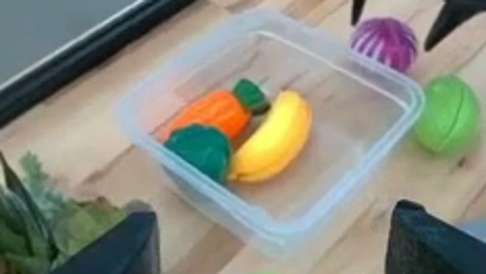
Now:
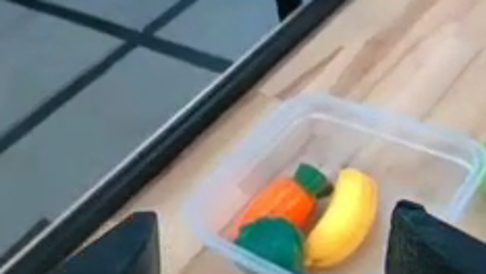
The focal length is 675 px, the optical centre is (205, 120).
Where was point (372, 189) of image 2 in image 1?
[308, 114]
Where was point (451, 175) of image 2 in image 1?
[387, 113]
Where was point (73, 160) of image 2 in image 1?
[7, 46]
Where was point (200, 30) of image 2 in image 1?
out of view
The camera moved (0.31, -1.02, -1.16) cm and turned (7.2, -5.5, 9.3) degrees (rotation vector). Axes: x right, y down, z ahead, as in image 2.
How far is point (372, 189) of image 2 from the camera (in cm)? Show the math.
Same point in image 1: (308, 114)
Lens distortion: small
Without the rotation = (308, 114) rotated by (-7.2, 5.5, -9.3) degrees = (381, 177)
Shift in y = 177 - 189 = -12 px
Pixels from centre = 177 - 120 = 57 px
Depth = (focal length * move down - pixels from centre * move ahead) / shift = (675 * (-1.02) - 57 * (-1.16)) / (-12) = (-688.5 - (-66.12)) / (-12) = -622.38 / (-12) = 51.9 cm
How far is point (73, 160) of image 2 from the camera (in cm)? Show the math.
Same point in image 1: (7, 46)
Lens distortion: small
Without the rotation = (7, 46) rotated by (-7.2, 5.5, -9.3) degrees = (74, 158)
Shift in y = 158 - 160 = -2 px, too small to triangulate
Depth: about 201.2 cm
